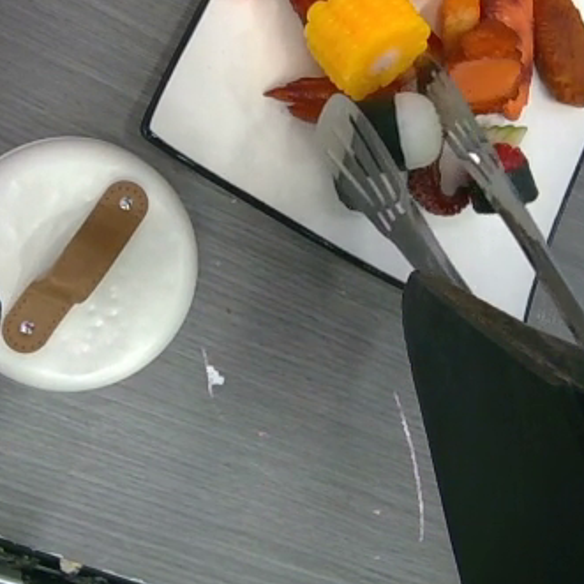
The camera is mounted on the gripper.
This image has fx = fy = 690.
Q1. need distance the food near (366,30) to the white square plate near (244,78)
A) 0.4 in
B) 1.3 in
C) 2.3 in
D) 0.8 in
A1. C)

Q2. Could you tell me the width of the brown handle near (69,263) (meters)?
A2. 0.018 m

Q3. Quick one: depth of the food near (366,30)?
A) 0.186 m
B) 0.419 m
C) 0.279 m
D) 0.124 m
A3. C)

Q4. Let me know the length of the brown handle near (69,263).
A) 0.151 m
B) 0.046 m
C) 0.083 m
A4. C)

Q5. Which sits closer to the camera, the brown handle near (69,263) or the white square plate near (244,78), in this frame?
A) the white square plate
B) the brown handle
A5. B)

